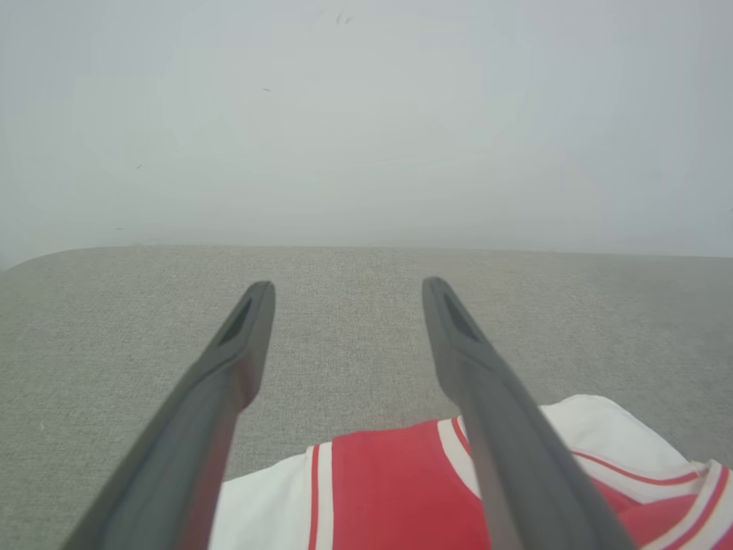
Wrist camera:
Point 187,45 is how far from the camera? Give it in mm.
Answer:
491 mm
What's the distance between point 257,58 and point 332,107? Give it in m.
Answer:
0.120 m
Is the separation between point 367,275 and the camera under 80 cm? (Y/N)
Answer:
Y
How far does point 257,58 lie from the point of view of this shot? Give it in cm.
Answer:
50.4 cm
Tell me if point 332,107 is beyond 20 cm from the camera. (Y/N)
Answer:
Y
